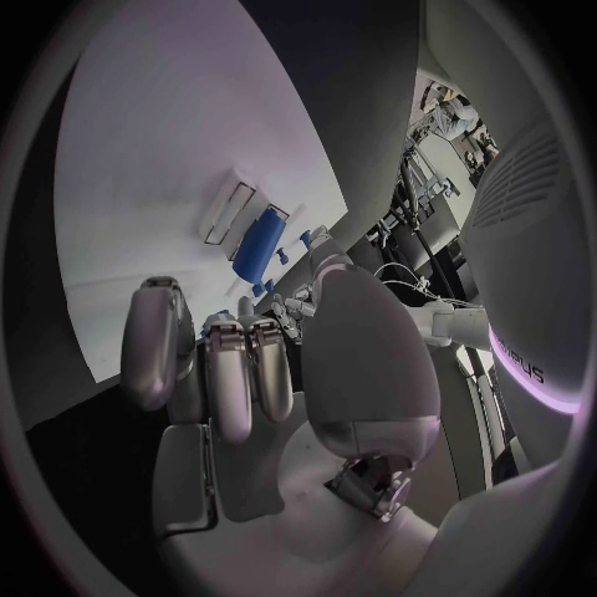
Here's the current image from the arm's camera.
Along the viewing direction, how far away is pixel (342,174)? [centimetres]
~20.8 cm

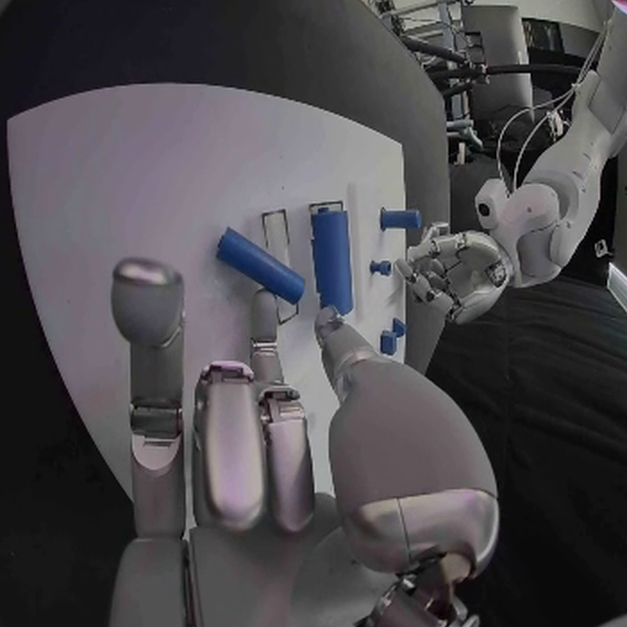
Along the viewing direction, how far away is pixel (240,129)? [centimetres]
~12.4 cm

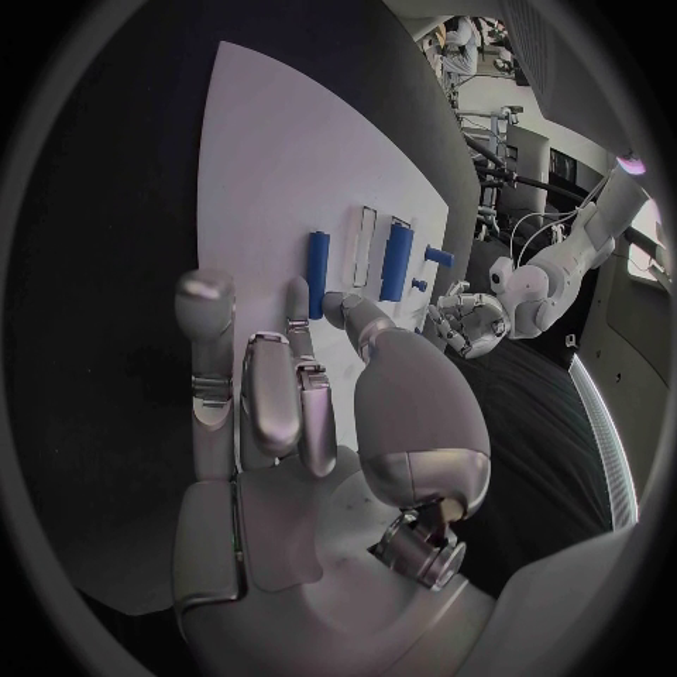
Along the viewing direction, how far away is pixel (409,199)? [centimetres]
~19.4 cm

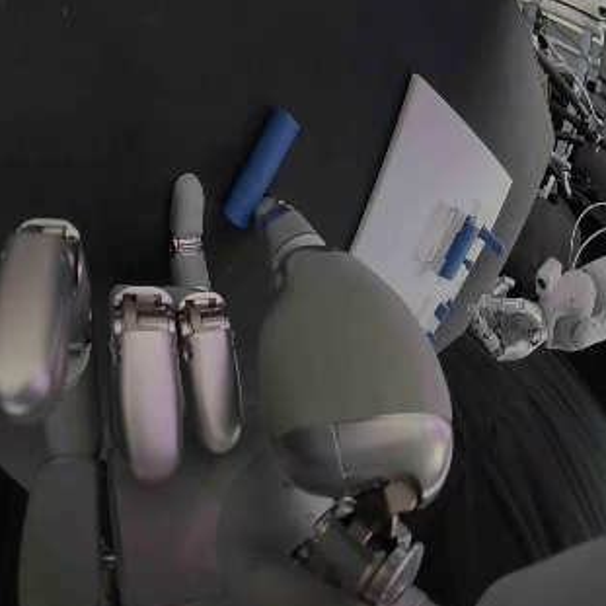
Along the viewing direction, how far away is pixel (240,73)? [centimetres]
~9.5 cm

